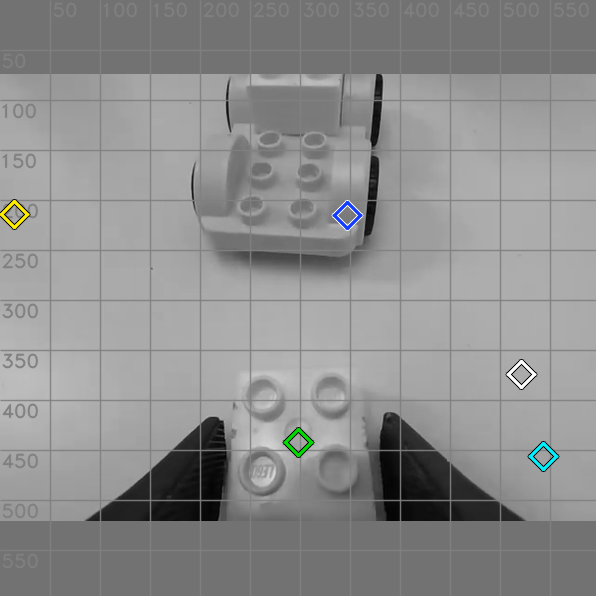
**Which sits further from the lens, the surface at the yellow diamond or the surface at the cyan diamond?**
Seen from the camera, of the surface at the cyan diamond and the surface at the yellow diamond the further one is the surface at the yellow diamond.

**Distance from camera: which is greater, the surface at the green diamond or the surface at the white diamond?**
Between the surface at the green diamond and the surface at the white diamond, the greater distance from the camera belongs to the surface at the white diamond.

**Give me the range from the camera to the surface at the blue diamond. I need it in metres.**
From the viewpoint of this photo, the surface at the blue diamond is 0.112 m away.

